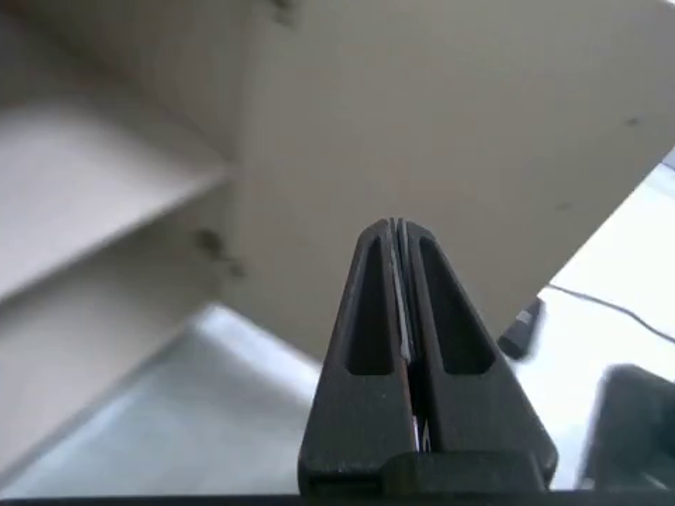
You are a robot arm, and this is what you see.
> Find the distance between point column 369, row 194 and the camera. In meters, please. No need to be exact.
About 0.52 meters.
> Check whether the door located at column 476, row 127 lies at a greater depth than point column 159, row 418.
No.
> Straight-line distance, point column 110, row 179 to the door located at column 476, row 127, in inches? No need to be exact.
Roughly 16 inches.
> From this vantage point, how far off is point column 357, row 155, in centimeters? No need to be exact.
Close to 50 centimeters.
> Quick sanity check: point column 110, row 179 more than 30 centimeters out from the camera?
Yes.
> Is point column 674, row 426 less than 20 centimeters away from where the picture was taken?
No.
